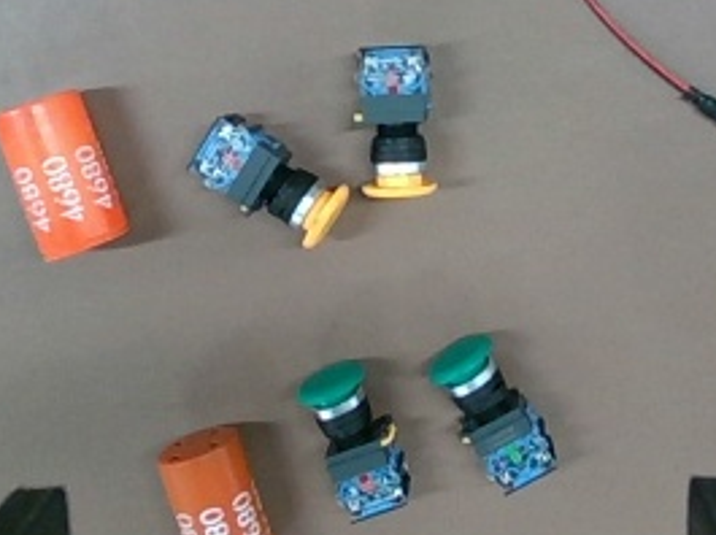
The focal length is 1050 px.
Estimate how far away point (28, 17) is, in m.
0.562
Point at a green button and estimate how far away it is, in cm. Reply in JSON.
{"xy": [339, 382], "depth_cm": 55.1}
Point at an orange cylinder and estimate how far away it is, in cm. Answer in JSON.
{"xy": [49, 141], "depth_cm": 52.8}
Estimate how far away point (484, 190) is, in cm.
56.1
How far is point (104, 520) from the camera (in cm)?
59.2
